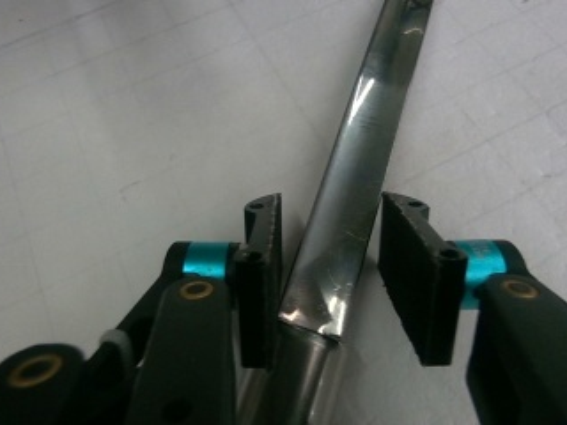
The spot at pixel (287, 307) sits 0.080 metres from the camera.
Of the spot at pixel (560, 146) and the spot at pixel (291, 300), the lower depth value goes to the spot at pixel (291, 300).
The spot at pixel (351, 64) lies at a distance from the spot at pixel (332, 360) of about 0.104 metres.
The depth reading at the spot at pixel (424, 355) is 0.073 metres.
